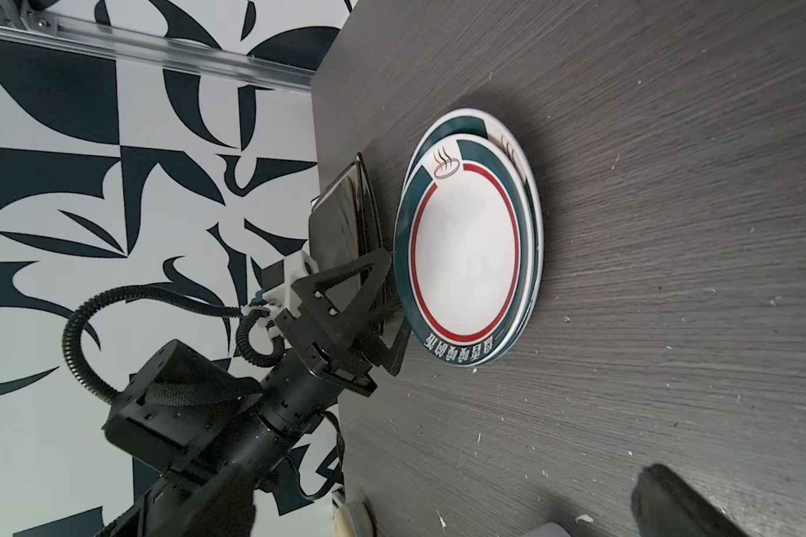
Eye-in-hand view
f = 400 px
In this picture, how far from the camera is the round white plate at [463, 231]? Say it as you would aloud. Thirty-six centimetres.
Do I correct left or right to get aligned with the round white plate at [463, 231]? Right.
